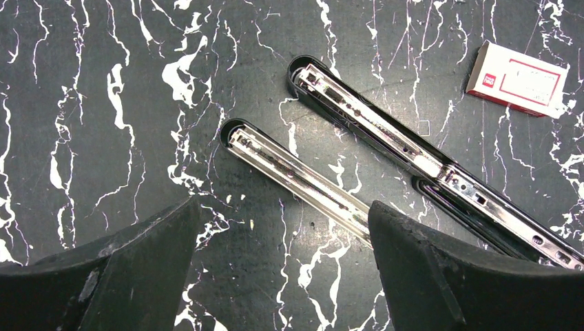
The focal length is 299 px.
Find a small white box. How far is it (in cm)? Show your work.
Position in the image: (519, 77)
Edges: (473, 66), (562, 95)
Span in pixels = √((562 − 473)² + (95 − 66)²) = 94 px
Actual span ≈ 7.3 cm
Distance = focal length × actual span / span in pixels = 299 × 7.3 / 94 = 23.2 cm
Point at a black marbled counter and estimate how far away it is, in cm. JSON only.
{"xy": [83, 103], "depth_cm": 24.2}
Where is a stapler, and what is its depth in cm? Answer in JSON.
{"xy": [386, 134], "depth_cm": 22.4}
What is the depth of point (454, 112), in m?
0.247
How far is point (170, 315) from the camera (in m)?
0.114
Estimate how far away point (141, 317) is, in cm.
9.1
